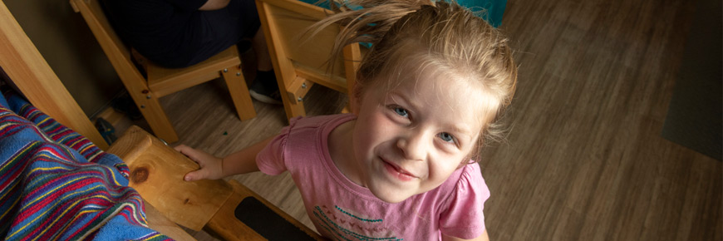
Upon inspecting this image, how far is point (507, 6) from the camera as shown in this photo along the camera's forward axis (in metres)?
2.05

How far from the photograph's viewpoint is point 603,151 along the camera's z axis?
154 cm

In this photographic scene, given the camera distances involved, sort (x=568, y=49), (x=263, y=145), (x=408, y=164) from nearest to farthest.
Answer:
(x=408, y=164) < (x=263, y=145) < (x=568, y=49)

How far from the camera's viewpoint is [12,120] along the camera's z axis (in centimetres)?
47

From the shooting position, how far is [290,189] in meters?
1.44

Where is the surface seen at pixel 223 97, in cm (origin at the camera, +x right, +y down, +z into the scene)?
(-54, -9, 171)

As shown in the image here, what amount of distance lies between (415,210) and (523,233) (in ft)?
2.50

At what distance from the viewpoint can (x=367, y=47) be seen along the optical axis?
1.21 meters

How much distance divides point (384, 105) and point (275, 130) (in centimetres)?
108

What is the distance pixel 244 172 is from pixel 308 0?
1.87ft

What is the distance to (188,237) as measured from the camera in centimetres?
52

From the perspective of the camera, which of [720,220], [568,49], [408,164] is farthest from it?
[568,49]

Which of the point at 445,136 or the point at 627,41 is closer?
the point at 445,136

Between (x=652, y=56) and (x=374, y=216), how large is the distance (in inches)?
66.2

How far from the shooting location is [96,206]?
1.40ft

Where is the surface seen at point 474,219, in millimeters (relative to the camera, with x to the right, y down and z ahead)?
(179, 157, 688)

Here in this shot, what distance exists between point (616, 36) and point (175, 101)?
1.89 m

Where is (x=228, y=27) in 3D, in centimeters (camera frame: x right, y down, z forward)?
(-42, -30, 139)

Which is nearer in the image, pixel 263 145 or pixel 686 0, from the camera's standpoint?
pixel 263 145

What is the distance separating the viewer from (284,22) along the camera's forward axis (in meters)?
1.16

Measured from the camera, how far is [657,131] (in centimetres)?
159

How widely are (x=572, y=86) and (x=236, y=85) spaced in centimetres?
128
